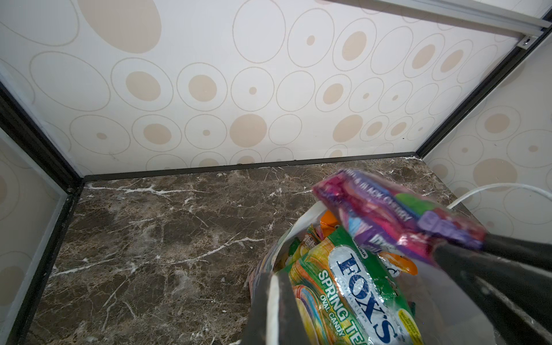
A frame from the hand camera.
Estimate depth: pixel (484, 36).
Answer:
The depth is 50.9 cm.
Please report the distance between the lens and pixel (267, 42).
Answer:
38.9 cm.
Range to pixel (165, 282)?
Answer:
It's roughly 36.6 cm from the lens.
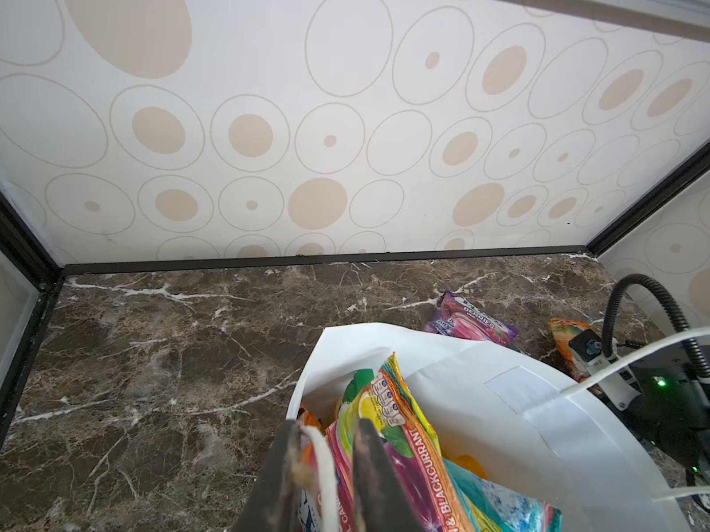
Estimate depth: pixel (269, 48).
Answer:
The depth is 32.2 cm.
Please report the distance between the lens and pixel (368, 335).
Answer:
20.7 cm.
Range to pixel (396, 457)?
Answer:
It's roughly 19.0 cm from the lens.
